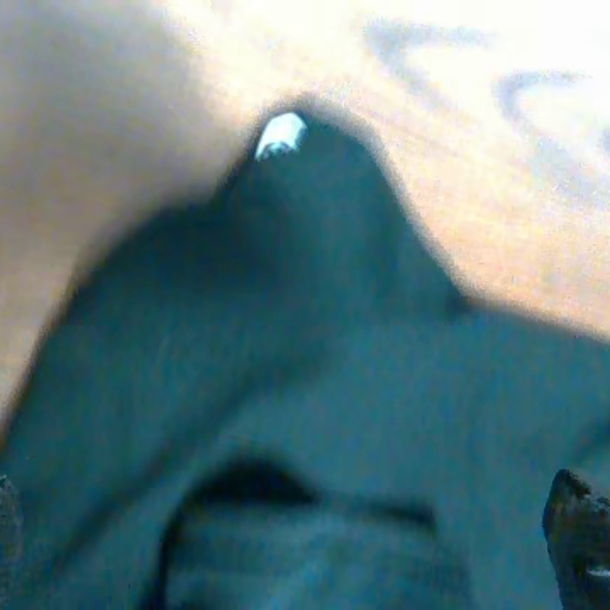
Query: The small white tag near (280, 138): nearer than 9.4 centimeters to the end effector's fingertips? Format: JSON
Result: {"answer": false}
